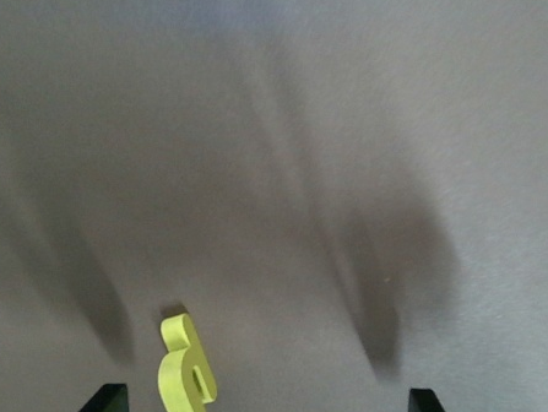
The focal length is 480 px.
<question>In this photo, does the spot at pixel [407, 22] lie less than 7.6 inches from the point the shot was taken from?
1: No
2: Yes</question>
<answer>2</answer>
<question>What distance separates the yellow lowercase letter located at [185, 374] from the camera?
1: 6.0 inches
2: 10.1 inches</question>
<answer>1</answer>
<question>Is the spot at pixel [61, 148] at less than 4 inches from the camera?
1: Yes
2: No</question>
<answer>2</answer>
